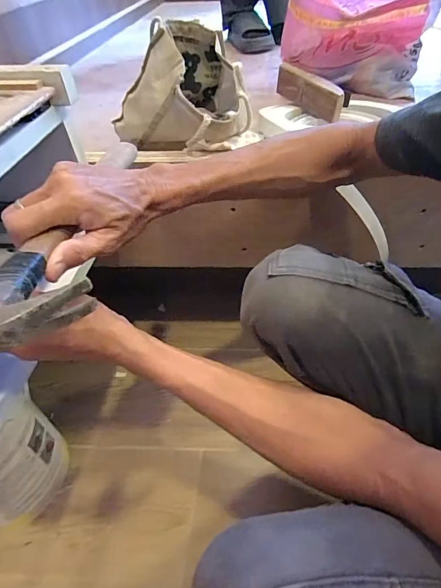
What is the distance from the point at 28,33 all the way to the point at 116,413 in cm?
96.3

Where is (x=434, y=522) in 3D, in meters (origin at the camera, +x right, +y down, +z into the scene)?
(0.142, 0.150, 0.244)

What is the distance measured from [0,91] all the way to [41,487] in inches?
21.42

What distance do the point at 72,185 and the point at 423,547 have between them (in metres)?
0.362

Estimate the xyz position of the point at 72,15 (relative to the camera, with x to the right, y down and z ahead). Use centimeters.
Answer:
(-44.8, -85.9, 116.6)

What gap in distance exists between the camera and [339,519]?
0.855ft

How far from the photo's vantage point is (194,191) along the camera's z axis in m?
0.371

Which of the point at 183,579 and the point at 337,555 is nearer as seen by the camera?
the point at 337,555

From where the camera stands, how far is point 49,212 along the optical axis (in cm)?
29.7

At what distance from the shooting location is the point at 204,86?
683 millimetres

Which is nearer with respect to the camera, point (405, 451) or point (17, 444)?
point (405, 451)

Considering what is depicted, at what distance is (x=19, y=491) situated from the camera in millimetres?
591

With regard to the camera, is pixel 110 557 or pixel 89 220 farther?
pixel 110 557

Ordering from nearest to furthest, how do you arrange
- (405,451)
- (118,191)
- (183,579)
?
(405,451), (118,191), (183,579)

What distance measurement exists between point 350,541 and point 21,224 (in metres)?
0.311

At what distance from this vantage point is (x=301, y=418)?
1.046 feet

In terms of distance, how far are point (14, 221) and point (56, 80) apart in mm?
250

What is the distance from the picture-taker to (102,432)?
28.56 inches

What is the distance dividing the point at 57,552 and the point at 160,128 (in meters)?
0.636

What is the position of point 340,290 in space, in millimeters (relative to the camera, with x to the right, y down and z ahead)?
(109, -4, 328)

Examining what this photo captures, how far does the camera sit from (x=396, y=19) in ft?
2.243

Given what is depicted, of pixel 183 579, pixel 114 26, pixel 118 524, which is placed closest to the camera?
pixel 183 579

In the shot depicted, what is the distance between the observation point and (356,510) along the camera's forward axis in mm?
277
